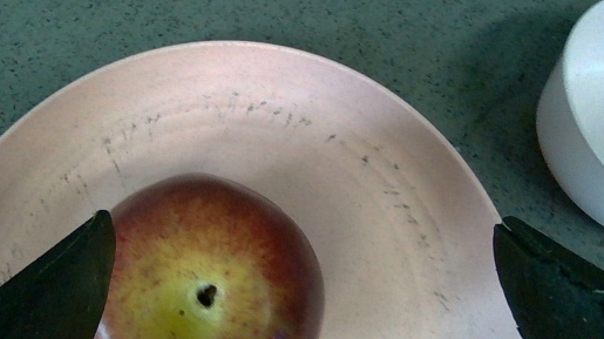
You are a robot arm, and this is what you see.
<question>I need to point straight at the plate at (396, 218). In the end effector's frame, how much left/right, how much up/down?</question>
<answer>Right 0.051 metres, then down 0.062 metres.</answer>
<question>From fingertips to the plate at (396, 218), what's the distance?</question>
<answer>0.111 metres.</answer>
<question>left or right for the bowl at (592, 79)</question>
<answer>Right.</answer>
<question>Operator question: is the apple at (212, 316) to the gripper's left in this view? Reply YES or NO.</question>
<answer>YES.</answer>
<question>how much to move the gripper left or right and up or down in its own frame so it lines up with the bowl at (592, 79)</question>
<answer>Right 0.157 metres, then down 0.022 metres.</answer>
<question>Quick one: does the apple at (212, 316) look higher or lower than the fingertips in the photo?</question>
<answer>Lower.</answer>
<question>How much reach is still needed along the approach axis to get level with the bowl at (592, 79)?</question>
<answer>0.134 metres.</answer>
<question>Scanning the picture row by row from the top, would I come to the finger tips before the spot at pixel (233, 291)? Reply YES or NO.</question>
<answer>YES.</answer>
